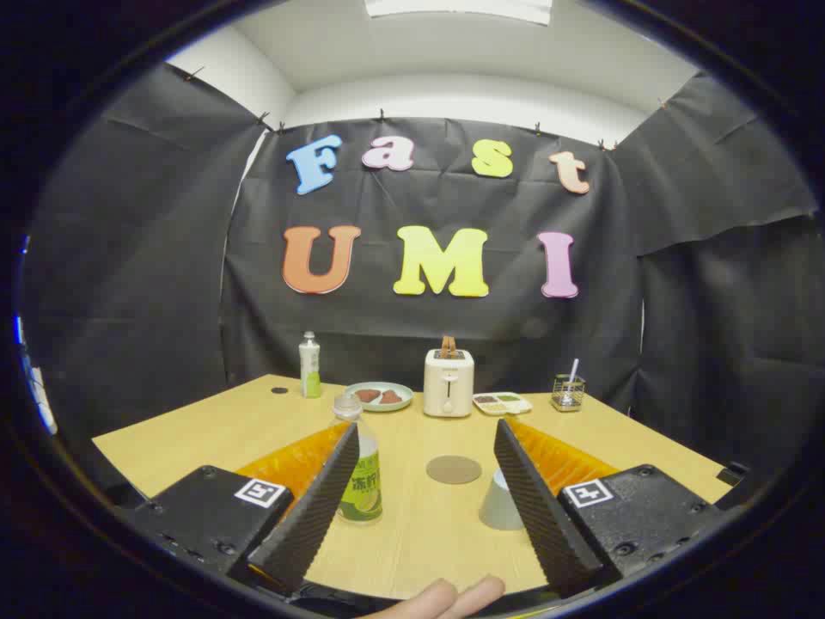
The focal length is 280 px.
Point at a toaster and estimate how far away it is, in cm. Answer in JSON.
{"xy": [449, 383], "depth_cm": 63.6}
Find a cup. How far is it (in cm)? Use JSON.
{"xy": [500, 502], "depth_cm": 22.6}
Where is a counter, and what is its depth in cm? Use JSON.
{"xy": [216, 430], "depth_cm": 37.5}
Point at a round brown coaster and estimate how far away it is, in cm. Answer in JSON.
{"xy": [454, 469], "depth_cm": 38.7}
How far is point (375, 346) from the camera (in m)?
0.925
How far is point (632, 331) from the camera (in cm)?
93.0
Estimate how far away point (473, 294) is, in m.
0.951
